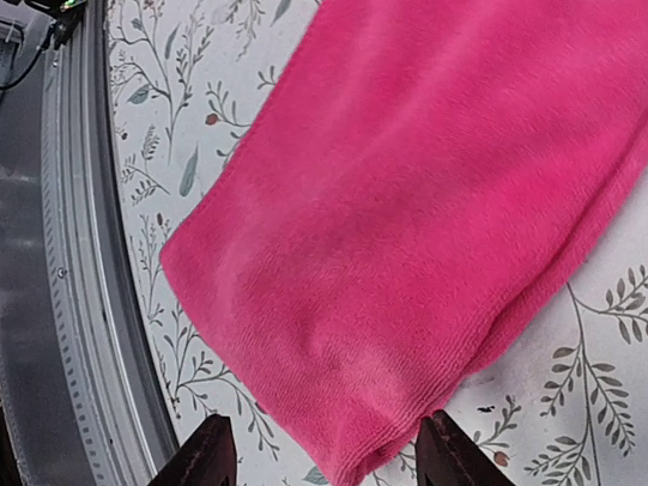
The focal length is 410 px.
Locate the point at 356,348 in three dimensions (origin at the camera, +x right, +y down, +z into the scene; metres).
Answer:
(0.011, 0.037, 0.141)

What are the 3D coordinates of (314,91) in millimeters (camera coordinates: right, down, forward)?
(-4, -66, 170)

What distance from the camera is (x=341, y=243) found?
15.1cm

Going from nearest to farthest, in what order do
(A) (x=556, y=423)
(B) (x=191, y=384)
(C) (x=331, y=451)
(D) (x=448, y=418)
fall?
(D) (x=448, y=418)
(A) (x=556, y=423)
(C) (x=331, y=451)
(B) (x=191, y=384)

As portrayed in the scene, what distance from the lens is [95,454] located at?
28.8cm

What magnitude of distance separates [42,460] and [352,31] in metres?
0.591

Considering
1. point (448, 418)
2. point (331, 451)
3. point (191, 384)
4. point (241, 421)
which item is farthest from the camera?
point (191, 384)

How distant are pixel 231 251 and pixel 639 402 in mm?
172

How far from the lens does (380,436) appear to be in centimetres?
13.4

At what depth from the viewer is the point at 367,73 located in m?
0.153

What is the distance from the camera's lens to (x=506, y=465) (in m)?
0.121

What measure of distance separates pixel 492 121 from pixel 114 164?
0.274m

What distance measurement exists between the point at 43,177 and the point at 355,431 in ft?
1.403

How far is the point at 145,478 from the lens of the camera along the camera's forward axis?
0.245 metres

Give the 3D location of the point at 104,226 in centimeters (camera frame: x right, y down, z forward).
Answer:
(-17.1, -1.1, 28.8)

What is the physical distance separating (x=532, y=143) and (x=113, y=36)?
361mm

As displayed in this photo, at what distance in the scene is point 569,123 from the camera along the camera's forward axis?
11.0 cm

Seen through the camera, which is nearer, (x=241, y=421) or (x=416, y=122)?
(x=416, y=122)

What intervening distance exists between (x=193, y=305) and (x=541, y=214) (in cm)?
15.6

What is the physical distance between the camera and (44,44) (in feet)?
1.465

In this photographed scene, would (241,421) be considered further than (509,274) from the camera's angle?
Yes

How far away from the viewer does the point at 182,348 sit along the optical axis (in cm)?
22.0

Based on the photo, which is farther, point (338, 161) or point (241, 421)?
point (241, 421)
